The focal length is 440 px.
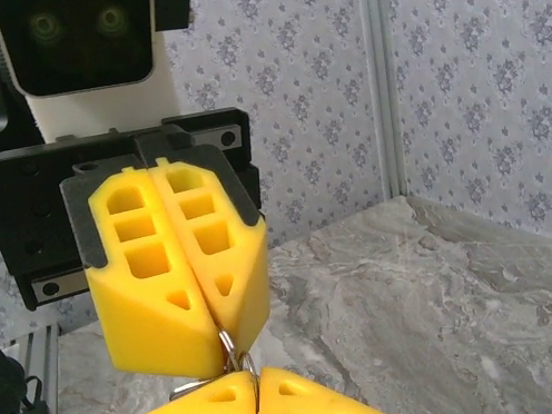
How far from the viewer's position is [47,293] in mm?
162

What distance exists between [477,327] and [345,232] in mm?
337

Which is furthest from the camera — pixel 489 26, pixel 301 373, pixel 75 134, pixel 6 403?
pixel 489 26

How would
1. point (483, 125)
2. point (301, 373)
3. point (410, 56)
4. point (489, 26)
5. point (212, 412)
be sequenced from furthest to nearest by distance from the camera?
point (410, 56) > point (483, 125) > point (489, 26) > point (301, 373) > point (212, 412)

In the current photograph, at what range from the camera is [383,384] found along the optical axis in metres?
0.464

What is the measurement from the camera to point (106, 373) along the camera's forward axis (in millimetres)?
573

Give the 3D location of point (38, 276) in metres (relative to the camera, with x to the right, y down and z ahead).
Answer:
(-0.090, 0.026, 0.157)

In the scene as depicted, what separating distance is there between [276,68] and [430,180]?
374 mm

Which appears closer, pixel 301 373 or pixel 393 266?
pixel 301 373

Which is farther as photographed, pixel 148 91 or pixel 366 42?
pixel 366 42

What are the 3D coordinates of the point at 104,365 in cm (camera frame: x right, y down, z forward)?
(-24.3, 22.5, 59.0)

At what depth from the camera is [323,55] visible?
2.740 feet

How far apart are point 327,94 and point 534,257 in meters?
0.457

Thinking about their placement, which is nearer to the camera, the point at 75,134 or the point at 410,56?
the point at 75,134

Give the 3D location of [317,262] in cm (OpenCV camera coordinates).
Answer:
(7.0, 9.4, 73.9)

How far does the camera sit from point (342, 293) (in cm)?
63.6

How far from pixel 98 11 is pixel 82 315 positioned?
2.391 ft

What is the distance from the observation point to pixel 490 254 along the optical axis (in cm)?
65.1

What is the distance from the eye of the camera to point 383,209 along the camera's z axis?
874 mm

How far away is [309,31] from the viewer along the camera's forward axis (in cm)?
81.3

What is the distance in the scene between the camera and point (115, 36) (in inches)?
5.21

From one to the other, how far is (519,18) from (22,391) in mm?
772

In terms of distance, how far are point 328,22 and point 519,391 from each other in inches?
26.44
